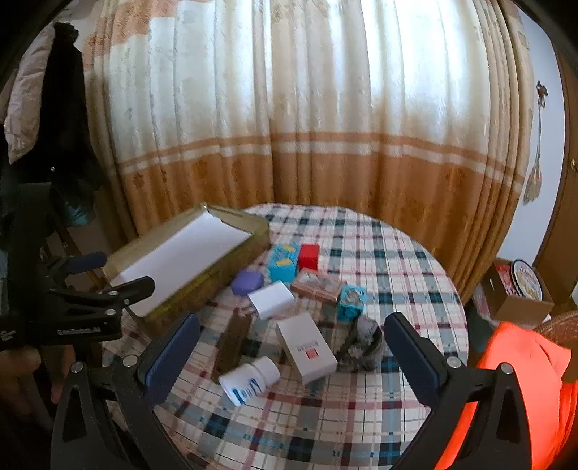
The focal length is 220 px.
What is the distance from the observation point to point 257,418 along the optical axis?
6.67 inches

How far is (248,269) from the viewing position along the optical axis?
37.6 centimetres

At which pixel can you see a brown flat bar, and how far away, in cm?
(233, 341), 24.0 cm

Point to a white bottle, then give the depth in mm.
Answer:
(249, 379), 183 mm

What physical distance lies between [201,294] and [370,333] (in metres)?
0.227

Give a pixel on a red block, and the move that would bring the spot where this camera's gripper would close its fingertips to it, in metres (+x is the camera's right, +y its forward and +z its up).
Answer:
(309, 256), offset (0.026, 0.217, 0.024)

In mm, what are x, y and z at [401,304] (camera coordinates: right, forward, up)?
(156, 281, -79)

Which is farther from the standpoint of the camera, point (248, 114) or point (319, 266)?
point (248, 114)

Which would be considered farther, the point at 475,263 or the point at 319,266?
the point at 475,263

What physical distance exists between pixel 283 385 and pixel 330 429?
71 millimetres

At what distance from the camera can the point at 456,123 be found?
0.493 meters

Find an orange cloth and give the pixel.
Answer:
[523, 391]

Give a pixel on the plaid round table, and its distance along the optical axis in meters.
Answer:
(325, 415), 0.169 meters

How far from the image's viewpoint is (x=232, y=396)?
171 mm

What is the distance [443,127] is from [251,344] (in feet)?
2.537

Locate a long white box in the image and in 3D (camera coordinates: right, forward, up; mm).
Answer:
[307,346], at (17, 219, -104)

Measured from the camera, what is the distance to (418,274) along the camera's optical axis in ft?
1.062

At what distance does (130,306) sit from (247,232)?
0.277 m

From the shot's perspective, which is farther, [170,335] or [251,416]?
[251,416]

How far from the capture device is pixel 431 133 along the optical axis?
0.534 m

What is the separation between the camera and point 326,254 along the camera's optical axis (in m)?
0.400

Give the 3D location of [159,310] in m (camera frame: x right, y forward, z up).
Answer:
(-0.161, 0.229, -0.076)

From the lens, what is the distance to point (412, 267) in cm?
34.0
